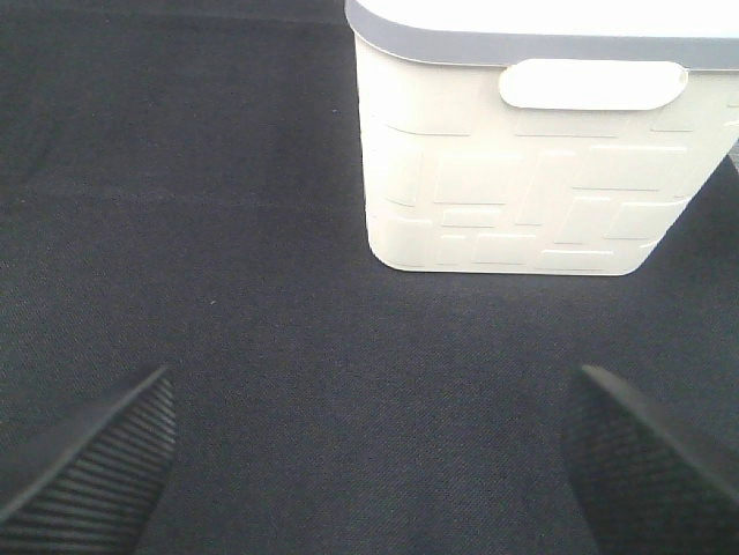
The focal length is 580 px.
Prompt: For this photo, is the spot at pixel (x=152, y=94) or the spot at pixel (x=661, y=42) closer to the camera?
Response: The spot at pixel (x=661, y=42)

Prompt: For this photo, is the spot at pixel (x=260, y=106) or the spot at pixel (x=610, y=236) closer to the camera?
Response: The spot at pixel (x=610, y=236)

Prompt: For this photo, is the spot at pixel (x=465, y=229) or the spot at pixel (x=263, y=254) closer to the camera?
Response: The spot at pixel (x=465, y=229)

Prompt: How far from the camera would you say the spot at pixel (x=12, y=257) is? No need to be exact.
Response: Roughly 40 centimeters

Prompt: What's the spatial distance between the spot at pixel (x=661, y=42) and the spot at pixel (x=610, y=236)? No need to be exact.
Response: Roughly 15 centimeters

